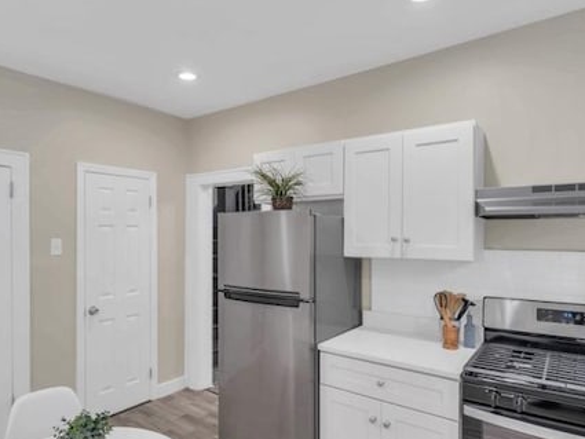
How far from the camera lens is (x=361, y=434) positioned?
7.45ft

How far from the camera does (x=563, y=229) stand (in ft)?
7.66

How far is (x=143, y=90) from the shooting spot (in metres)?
3.29

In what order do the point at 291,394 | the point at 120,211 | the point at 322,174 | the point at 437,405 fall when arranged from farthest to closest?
1. the point at 120,211
2. the point at 322,174
3. the point at 291,394
4. the point at 437,405

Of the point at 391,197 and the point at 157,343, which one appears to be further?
the point at 157,343

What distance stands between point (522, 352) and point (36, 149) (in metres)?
3.40

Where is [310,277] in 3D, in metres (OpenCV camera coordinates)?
(0.10, 0.34, 2.41)

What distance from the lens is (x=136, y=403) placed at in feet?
11.5

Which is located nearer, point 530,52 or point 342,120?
point 530,52

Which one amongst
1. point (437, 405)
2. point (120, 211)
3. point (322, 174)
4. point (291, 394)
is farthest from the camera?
point (120, 211)

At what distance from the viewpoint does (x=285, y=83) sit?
3230 mm

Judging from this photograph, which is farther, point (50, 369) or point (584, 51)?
point (50, 369)

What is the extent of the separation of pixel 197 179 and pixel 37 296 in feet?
5.78

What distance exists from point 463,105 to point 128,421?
135 inches

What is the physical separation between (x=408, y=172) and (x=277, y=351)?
1.33m

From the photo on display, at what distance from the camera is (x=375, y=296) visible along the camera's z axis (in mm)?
2909

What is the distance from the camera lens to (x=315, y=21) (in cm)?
234

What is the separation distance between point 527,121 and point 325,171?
3.95 feet

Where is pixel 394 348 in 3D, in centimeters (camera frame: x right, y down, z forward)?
(58, 75, 240)

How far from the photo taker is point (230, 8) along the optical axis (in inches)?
86.0

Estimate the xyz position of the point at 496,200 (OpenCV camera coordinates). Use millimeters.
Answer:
(1031, -94, 2197)

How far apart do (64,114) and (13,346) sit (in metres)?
1.76

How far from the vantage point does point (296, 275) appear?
2.44m
